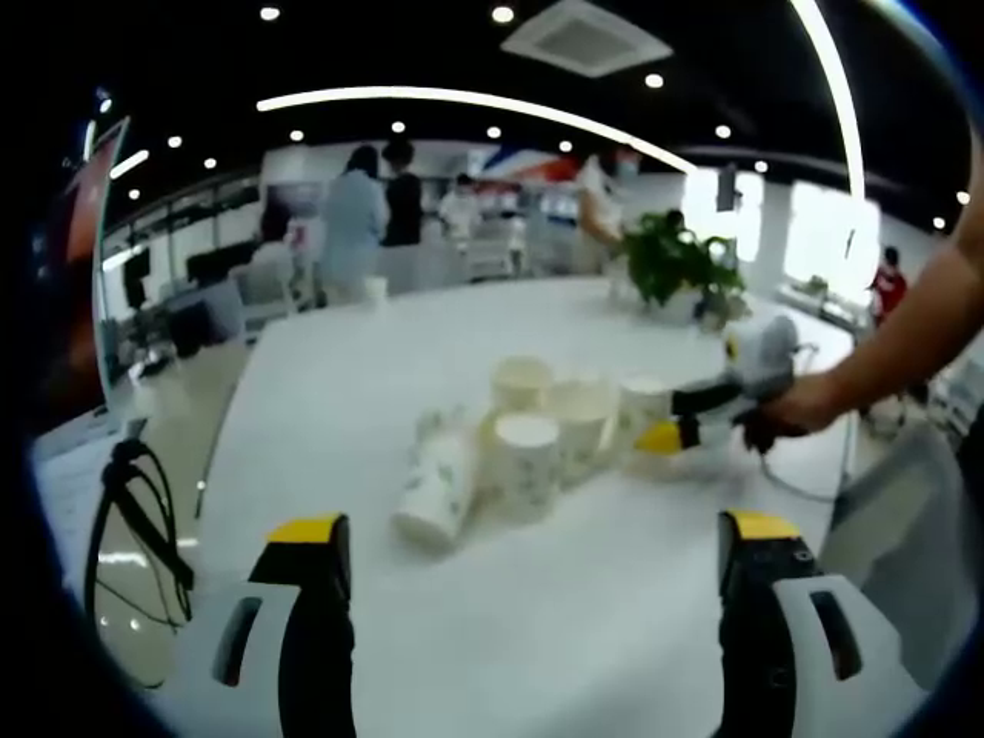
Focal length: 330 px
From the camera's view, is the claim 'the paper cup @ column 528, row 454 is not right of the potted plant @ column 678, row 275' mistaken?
no
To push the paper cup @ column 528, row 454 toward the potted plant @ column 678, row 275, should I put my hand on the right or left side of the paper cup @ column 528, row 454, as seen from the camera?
left
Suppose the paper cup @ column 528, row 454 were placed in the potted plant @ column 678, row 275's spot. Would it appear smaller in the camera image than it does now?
yes
